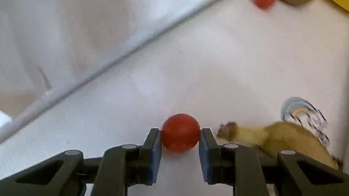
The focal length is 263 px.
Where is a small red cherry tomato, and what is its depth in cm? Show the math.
Location: (180, 132)
Opposite edges: (180, 113), (180, 154)
Size in the image = 154 - 113 = 41 px
Real size: about 2.5 cm
Distance = focal length * real size / size in the image = 263 * 2.5 / 41 = 16.0 cm
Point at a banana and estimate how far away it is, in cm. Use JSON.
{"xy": [284, 138], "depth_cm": 16.6}
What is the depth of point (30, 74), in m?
0.112
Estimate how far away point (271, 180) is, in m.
0.092
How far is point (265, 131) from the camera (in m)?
0.174
